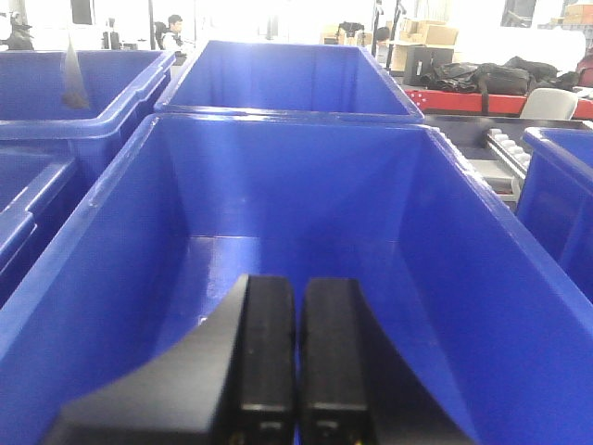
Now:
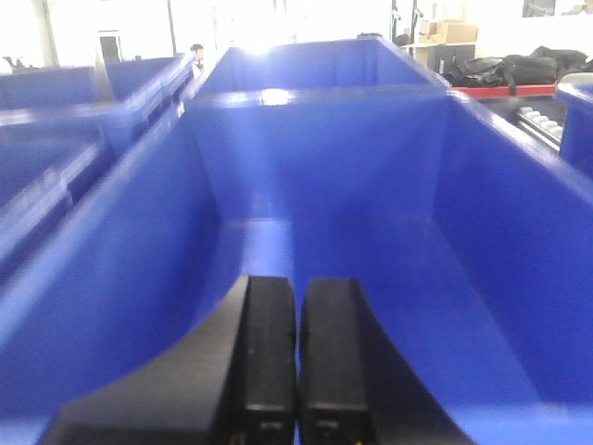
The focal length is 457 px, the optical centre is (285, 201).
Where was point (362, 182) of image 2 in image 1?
[333, 206]
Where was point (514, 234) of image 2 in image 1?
[473, 285]
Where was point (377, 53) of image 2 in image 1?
[357, 64]
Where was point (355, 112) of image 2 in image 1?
[331, 139]
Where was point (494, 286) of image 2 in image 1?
[450, 328]
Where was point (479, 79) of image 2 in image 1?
[454, 84]
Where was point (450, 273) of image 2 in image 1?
[410, 306]
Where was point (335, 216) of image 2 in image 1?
[304, 236]
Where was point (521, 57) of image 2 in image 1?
[496, 67]
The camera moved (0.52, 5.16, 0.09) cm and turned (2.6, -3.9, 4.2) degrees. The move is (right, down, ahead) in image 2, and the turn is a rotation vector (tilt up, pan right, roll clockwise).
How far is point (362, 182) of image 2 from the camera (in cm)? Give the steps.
Match in image 1: (333, 206)
Lens distortion: small
With the camera's turn undone = (333, 206) rotated by (-2.6, 3.9, -4.2) degrees = (366, 222)
Shift in y = 222 - 182 = 40 px
Pixels from centre = 222 - 201 = 21 px
Depth = (focal length * move down - pixels from centre * move ahead) / shift = (457 * 5.16 - 21 * 0.09) / 40 = (2358.12 - 1.89) / 40 = 2356.23 / 40 = 58.9 cm
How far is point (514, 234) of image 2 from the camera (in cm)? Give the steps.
Match in image 1: (473, 285)
Lens distortion: small
With the camera's turn undone = (473, 285) rotated by (-2.6, 3.9, -4.2) degrees = (519, 294)
Shift in y = 294 - 234 = 60 px
Pixels from centre = 294 - 201 = 93 px
Depth = (focal length * move down - pixels from centre * move ahead) / shift = (457 * 5.16 - 93 * 0.09) / 60 = (2358.12 - 8.37) / 60 = 2349.75 / 60 = 39.2 cm
